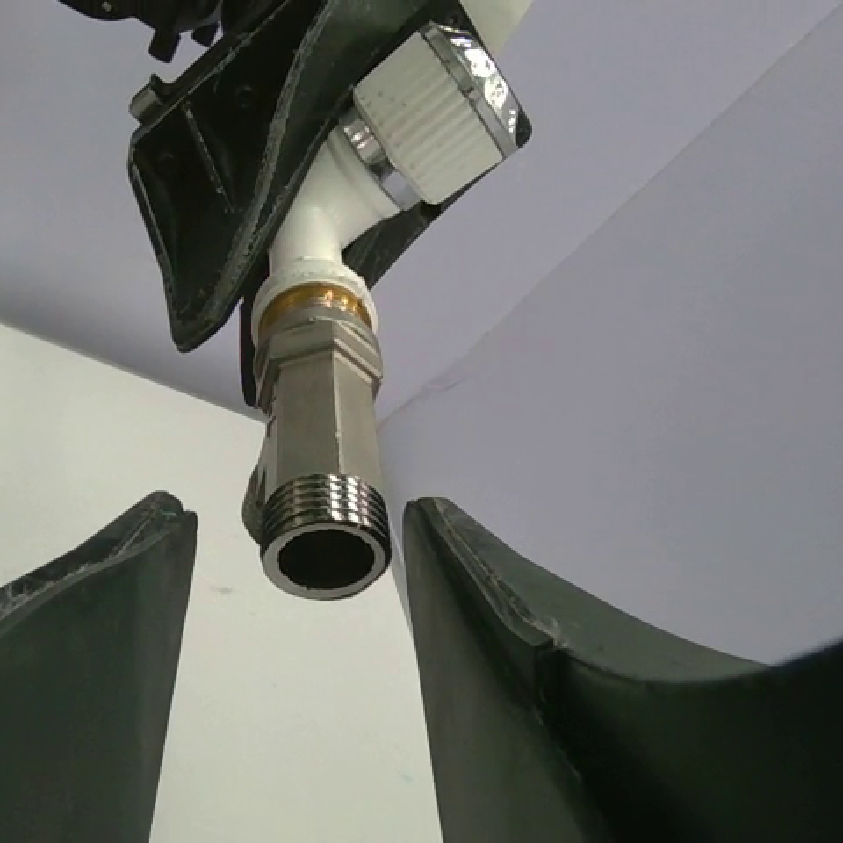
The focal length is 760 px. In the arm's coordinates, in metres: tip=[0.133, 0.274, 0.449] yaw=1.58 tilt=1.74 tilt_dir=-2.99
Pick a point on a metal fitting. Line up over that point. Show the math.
Metal fitting: at (313, 501)
Where the gripper would land: (297, 510)
Offset right in the image ≈ -0.013 m (measured in the arm's xy plane; from this camera angle, the point appears right of the landing spot)
Offset up in the image ≈ -0.024 m
Image right, in the arm's axes = (cos(yaw), sin(yaw)) = (cos(1.58), sin(1.58)) = (-0.009, 1.000)
Image up, in the arm's axes = (-sin(yaw), cos(yaw)) = (-1.000, -0.009)
Move = offset right * image right + offset up * image up = -0.013 * (-0.009, 1.000) + (-0.024) * (-1.000, -0.009) = (0.024, -0.013) m
New position = tip + move = (0.133, 0.274) + (0.024, -0.013) = (0.157, 0.261) m
Distance to move = sqrt(0.024^2 + (-0.013)^2) = 0.027 m
Lined up already (within 0.02 m)? 0.027 >= 0.02, so no
